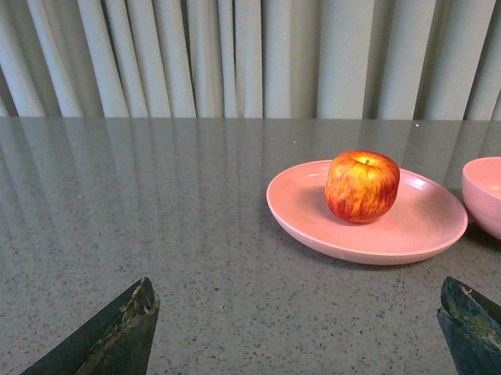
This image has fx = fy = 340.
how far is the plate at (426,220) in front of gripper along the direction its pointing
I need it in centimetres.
About 22 centimetres.
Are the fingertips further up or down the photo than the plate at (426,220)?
In the photo, the fingertips appear further down.
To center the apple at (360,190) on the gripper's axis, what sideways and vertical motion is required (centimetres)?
Shift 8 centimetres to the right and 7 centimetres down.
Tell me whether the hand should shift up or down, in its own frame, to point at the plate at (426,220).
It's down.
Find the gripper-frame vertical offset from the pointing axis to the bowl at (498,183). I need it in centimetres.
In the end effector's frame, the vertical correction needed to align with the bowl at (498,183) is 9 centimetres down.
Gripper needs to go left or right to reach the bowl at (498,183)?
Right, I think.
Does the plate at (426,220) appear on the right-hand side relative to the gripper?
Yes
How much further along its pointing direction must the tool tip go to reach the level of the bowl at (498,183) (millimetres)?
Roughly 261 millimetres.
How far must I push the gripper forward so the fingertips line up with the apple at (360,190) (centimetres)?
About 20 centimetres along the axis.
